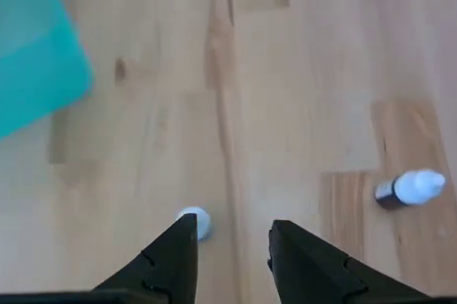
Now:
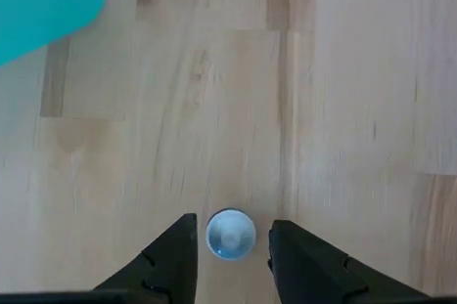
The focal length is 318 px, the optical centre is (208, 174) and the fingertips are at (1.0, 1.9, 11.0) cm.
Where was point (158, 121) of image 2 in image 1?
[137, 158]
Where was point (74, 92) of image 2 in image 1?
[74, 144]
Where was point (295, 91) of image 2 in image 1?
[230, 128]
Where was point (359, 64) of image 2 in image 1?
[271, 106]
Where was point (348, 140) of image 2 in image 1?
[271, 157]
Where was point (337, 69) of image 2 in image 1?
[257, 111]
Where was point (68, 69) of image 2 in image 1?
[68, 129]
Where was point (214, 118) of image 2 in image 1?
[177, 152]
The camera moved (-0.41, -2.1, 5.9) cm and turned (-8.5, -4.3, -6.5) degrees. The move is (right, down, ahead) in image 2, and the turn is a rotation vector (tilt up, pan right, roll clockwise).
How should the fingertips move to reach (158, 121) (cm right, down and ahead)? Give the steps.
Match in image 1: (137, 158)
Lens distortion: small
With the camera's turn undone = (137, 158) rotated by (8.5, 4.3, 6.5) degrees = (165, 104)
Disparity in y = 104 - 121 = -17 px
Pixels from centre = 104 - 174 = -70 px
Depth = (focal length * move down - pixels from centre * move ahead) / disparity = (318 * (-2.1) - (-70) * 5.9) / (-17) = (-667.8 - (-413)) / (-17) = -254.8 / (-17) = 15.0 cm
Right of the camera = (x - centre x) * depth / focal length = (158 - 208) * 15.0 / 318 = -2.4 cm
Down from the camera = (y - centre y) * depth / focal length = (121 - 174) * 15.0 / 318 = -2.5 cm
From the fingertips = (right, down, depth) - fingertips = (-2.4, -2.5, 15.0) - (1.0, 1.9, 11.0) = (-3.4, -4.4, 4.0) cm
Would closing now pinch that exact spot? no
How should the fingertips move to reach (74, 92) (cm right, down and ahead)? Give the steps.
Match in image 1: (74, 144)
Lens distortion: small
With the camera's turn undone = (74, 144) rotated by (8.5, 4.3, 6.5) degrees = (105, 83)
Disparity in x = 105 - 74 = 31 px
Pixels from centre = 105 - 208 = -103 px
Depth = (focal length * move right - pixels from centre * move ahead) / disparity = (318 * (-0.41) - (-103) * 5.9) / 31 = (-130.38 - (-607.7)) / 31 = 477.32 / 31 = 15.4 cm
Right of the camera = (x - centre x) * depth / focal length = (74 - 208) * 15.4 / 318 = -6.5 cm
Down from the camera = (y - centre y) * depth / focal length = (92 - 174) * 15.4 / 318 = -4.0 cm
From the fingertips = (right, down, depth) - fingertips = (-6.5, -4.0, 15.4) - (1.0, 1.9, 11.0) = (-7.5, -5.9, 4.4) cm
Would closing now pinch that exact spot? no
